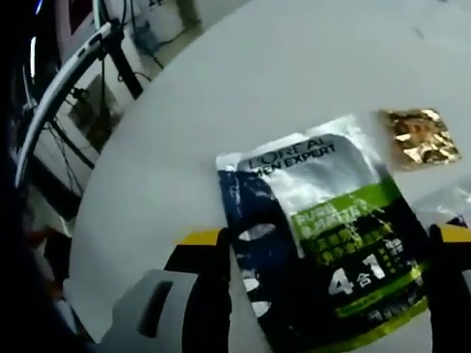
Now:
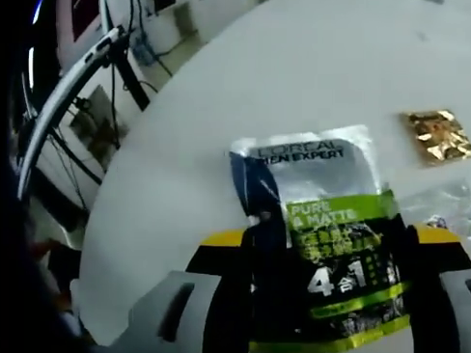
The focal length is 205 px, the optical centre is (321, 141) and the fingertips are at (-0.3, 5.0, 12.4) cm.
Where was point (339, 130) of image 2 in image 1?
[326, 125]
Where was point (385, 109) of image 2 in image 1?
[372, 106]
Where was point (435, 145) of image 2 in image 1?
[414, 146]
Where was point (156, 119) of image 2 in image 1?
[144, 115]
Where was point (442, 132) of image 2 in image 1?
[424, 133]
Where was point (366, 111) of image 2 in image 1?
[356, 106]
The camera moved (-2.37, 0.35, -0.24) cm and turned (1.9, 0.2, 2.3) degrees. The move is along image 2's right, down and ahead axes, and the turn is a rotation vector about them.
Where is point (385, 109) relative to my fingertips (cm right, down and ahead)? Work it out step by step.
Match in image 1: (372, 106)
Lens distortion: too large to triangulate
Estimated depth ≈ 19.4 cm
Right of the camera ≈ 6.3 cm
Down from the camera ≈ -3.2 cm
From the fingertips = (right, down, depth) - fingertips = (6.3, -3.2, 19.4) - (-0.3, 5.0, 12.4) = (6.6, -8.2, 7.0) cm
Would the fingertips close on that exact spot? no
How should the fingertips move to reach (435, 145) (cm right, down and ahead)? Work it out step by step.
Match in image 1: (414, 146)
Lens distortion: too large to triangulate
Estimated depth ≈ 16.2 cm
Right of the camera ≈ 10.1 cm
Down from the camera ≈ 0.3 cm
From the fingertips = (right, down, depth) - fingertips = (10.1, 0.3, 16.2) - (-0.3, 5.0, 12.4) = (10.4, -4.7, 3.8) cm
Would the fingertips close on that exact spot? no
